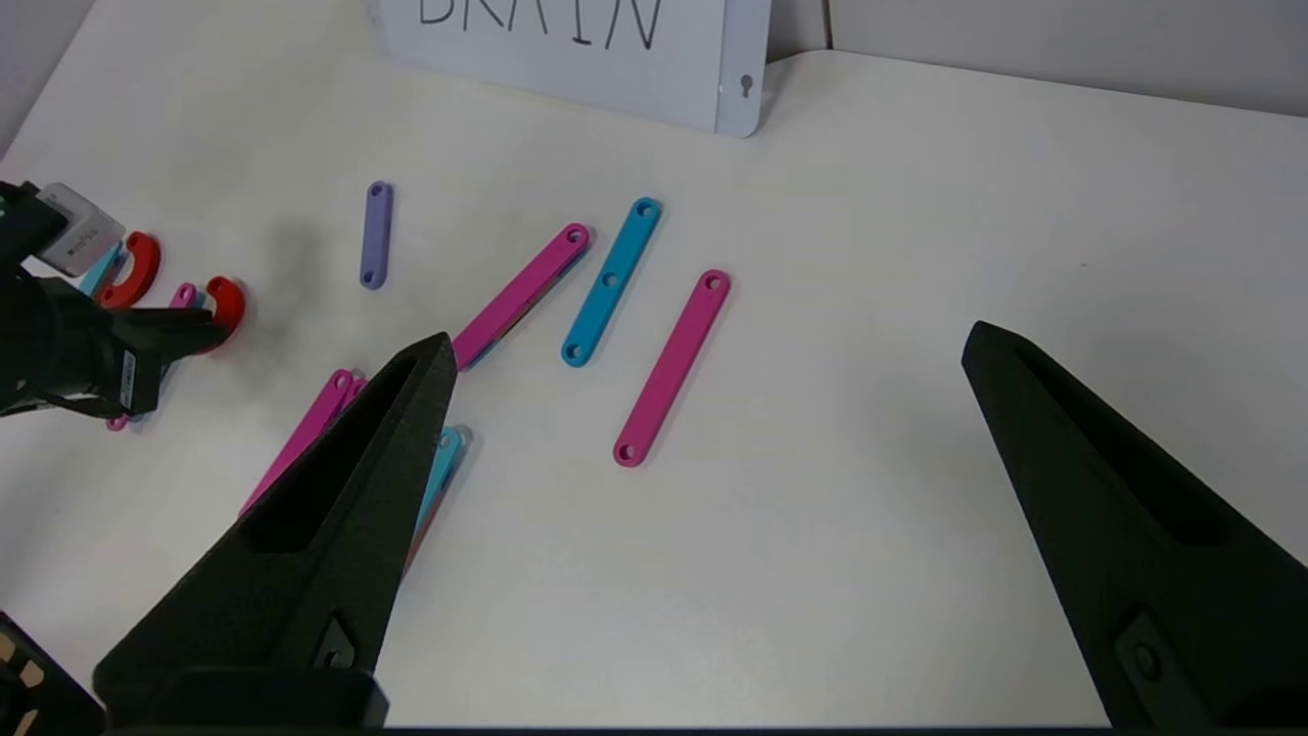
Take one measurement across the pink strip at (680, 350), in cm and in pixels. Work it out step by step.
Actual size ≈ 13.0 cm
Edges: (622, 466), (721, 271)
Size in pixels = sqrt((721 - 622)^2 + (466 - 271)^2) = 219 px
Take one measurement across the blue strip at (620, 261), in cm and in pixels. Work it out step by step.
Actual size ≈ 11.9 cm
Edges: (570, 364), (652, 199)
Size in pixels = sqrt((652 - 570)^2 + (364 - 199)^2) = 184 px
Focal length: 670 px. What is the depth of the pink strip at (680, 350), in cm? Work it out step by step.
Distance from the camera = focal length * actual size / size in pixels = 670 * 13.0 / 219 = 39.8 cm
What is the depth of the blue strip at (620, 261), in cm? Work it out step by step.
Distance from the camera = focal length * actual size / size in pixels = 670 * 11.9 / 184 = 43.3 cm
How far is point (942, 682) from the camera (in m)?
0.314
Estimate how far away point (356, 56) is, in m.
0.566
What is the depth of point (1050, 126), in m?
0.368
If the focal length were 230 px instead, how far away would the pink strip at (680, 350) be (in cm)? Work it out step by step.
Distance from the camera = focal length * actual size / size in pixels = 230 * 13.0 / 219 = 13.7 cm
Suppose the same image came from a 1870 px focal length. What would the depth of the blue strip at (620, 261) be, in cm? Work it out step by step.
Distance from the camera = focal length * actual size / size in pixels = 1870 * 11.9 / 184 = 120.9 cm
